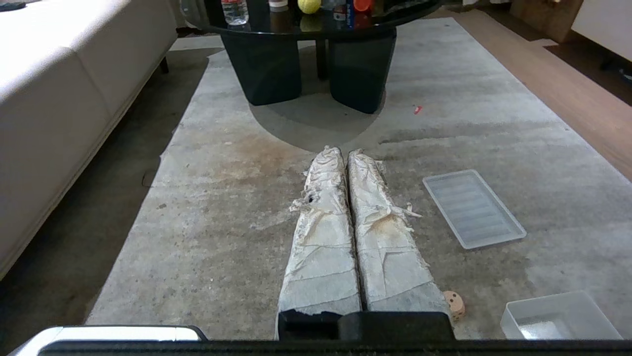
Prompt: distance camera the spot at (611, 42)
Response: 137.3cm

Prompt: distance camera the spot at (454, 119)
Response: 124.3cm

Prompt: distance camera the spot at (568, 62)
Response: 155.9cm

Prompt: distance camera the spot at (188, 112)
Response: 139.3cm

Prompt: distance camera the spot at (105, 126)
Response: 104.2cm

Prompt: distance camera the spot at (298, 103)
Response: 139.3cm

